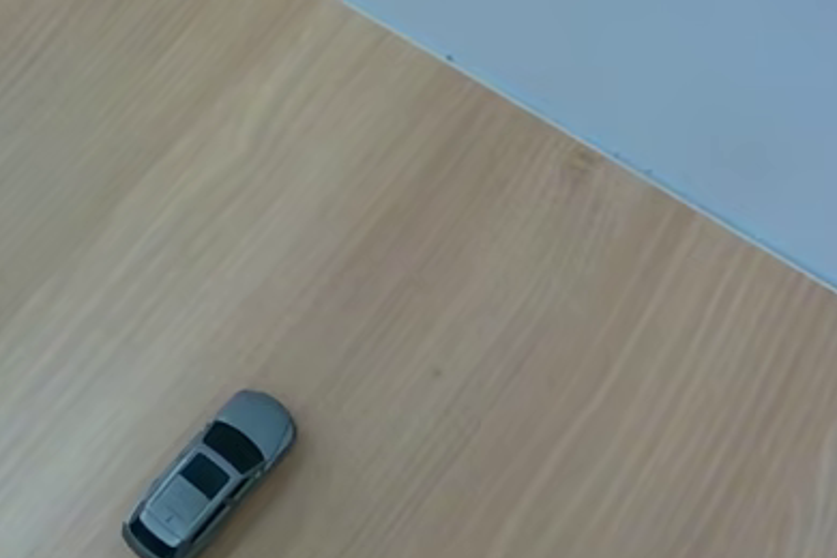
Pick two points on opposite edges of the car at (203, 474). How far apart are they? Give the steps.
Actual span ≈ 2.5 cm
Opposite edges: (179, 454), (238, 504)
Apparent span = sqrt((238 - 179)^2 + (504 - 454)^2) = 77 px
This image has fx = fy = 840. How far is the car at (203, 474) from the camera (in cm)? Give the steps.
Distance = focal length * actual span / apparent span = 840 * 2.5 / 77 = 27.3 cm
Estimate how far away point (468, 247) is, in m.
0.325
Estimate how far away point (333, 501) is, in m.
0.289
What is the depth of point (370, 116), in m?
0.344
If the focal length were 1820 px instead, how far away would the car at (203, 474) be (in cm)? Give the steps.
Distance = focal length * actual span / apparent span = 1820 * 2.5 / 77 = 59.1 cm
